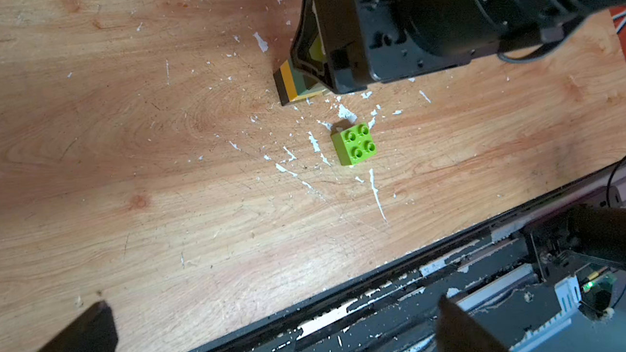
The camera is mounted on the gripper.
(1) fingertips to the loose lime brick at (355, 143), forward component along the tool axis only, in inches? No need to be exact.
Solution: 8
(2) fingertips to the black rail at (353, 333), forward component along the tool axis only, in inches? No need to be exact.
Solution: 5
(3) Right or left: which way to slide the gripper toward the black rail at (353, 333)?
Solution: right
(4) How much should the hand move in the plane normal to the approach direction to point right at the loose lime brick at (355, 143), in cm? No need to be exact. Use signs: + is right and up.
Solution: 8, -6
